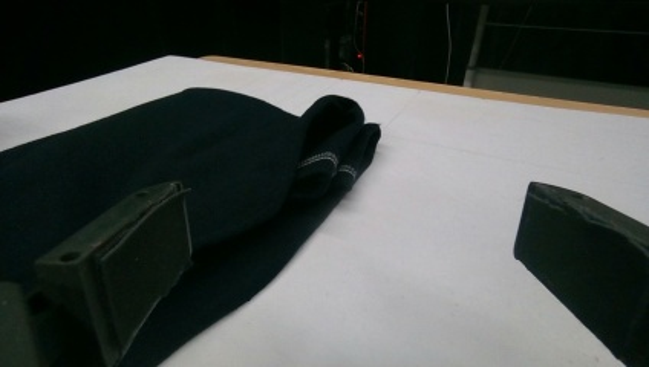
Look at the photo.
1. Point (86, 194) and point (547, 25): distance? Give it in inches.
About 65.3 in.
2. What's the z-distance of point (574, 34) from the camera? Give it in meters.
About 1.298 m.
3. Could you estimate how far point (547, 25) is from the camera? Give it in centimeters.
About 132.8 cm.
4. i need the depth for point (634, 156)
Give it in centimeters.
About 28.6 cm.
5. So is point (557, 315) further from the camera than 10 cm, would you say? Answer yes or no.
Yes.
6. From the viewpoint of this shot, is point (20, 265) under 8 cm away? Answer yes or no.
No.
